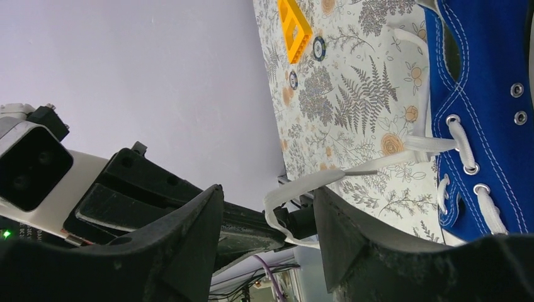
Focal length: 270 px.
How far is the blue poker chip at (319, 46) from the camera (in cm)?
42.8
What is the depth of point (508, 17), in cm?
15.6
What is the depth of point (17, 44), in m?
0.681
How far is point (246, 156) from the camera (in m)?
0.869
